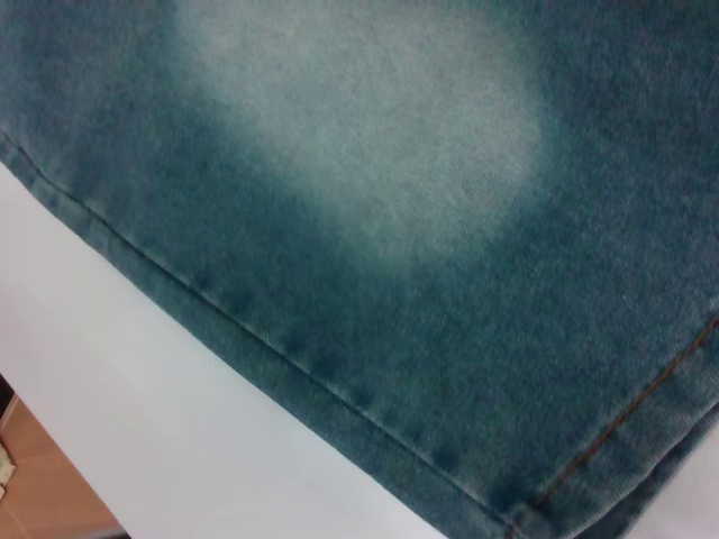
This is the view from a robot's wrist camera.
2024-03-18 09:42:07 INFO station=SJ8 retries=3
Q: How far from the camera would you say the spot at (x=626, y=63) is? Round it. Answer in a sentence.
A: The range from the camera to the spot at (x=626, y=63) is 0.20 metres.
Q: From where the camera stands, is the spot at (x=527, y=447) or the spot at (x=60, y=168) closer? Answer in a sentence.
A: Depth-wise, of the spot at (x=527, y=447) and the spot at (x=60, y=168), the nearer is the spot at (x=527, y=447).
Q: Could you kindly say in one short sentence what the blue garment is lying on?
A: The blue garment is lying on a smooth white surface.
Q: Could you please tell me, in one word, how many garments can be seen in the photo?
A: One
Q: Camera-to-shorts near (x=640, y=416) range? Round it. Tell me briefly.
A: The shorts near (x=640, y=416) are at a depth of 0.19 metres.
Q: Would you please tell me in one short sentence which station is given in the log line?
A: The station given in the log line is SJ8.
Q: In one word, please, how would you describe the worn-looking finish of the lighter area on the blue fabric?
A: Faded
